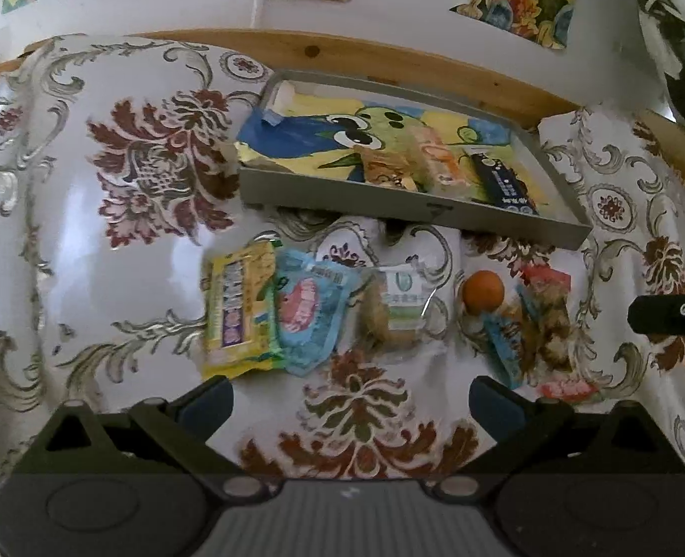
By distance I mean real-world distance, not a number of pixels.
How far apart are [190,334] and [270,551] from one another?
0.22 meters

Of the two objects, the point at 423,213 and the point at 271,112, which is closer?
the point at 423,213

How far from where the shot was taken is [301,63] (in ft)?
1.52

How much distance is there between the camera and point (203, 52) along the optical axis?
351mm

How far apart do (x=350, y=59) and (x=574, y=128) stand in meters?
0.34

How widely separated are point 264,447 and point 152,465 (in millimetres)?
146

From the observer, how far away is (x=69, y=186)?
8.62 inches

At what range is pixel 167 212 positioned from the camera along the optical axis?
0.889ft

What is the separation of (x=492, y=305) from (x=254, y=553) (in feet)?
0.95

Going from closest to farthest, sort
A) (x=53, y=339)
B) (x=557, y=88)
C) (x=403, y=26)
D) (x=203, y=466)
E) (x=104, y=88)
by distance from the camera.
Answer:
(x=203, y=466) < (x=53, y=339) < (x=104, y=88) < (x=403, y=26) < (x=557, y=88)

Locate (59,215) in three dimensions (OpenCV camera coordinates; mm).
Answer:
(-207, -48, 208)

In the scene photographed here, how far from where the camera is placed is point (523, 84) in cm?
49.5

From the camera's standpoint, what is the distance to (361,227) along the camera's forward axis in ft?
1.05

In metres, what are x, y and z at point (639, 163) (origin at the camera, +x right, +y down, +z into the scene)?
(0.400, -0.161, 0.360)

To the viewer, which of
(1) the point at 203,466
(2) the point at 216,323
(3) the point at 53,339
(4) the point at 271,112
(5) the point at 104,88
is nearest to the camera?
(1) the point at 203,466

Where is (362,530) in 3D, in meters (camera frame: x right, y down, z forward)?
(0.003, 0.039, 0.047)

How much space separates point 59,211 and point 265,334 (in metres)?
0.18

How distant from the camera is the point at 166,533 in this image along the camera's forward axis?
0.138ft

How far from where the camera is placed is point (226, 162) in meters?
0.32

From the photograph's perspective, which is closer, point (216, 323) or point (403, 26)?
point (216, 323)

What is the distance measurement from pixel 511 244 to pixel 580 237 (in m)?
0.09

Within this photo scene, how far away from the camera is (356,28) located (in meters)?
0.49
